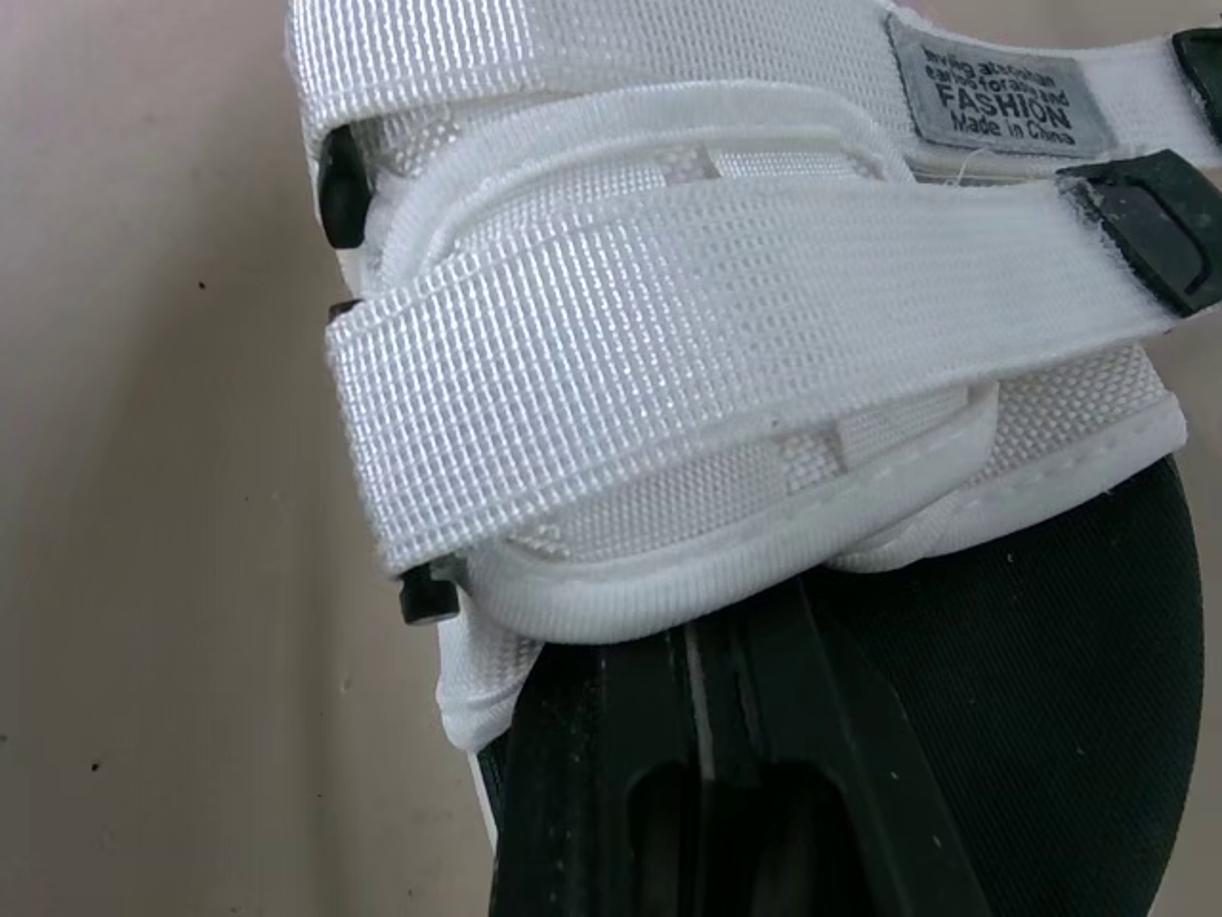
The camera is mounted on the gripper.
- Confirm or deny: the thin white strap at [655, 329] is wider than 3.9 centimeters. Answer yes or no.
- No.
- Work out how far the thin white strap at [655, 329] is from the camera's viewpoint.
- 5.9 centimeters.
